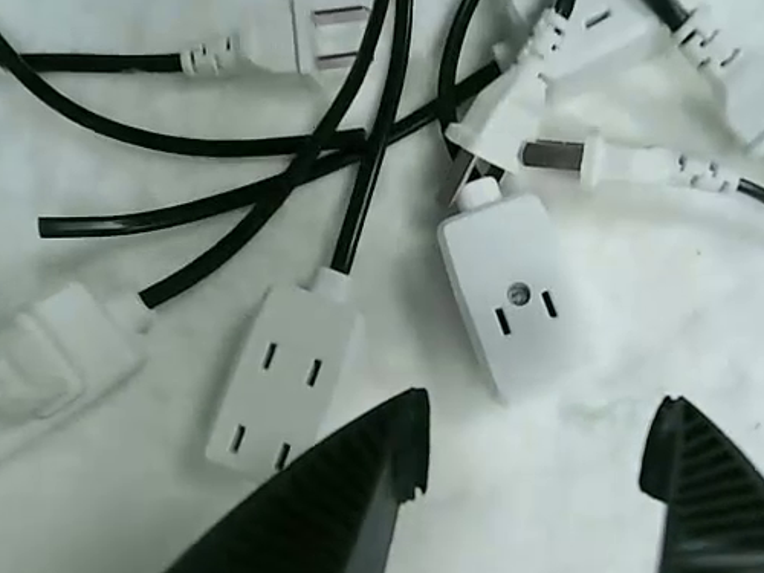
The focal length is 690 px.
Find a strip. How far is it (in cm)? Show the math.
Position in the image: (280, 376)
Edge pixels: (246, 471), (332, 268)
Size in the image = sqrt((332 - 246)^2 + (471 - 268)^2) = 220 px
Real size: about 5.5 cm
Distance = focal length * real size / size in the image = 690 * 5.5 / 220 = 17.2 cm
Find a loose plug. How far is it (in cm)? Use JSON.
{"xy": [301, 42], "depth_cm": 19.4}
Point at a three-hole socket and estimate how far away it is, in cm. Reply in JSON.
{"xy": [514, 294], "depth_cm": 16.9}
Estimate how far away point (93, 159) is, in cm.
19.3
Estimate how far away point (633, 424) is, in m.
0.182
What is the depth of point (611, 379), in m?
0.183
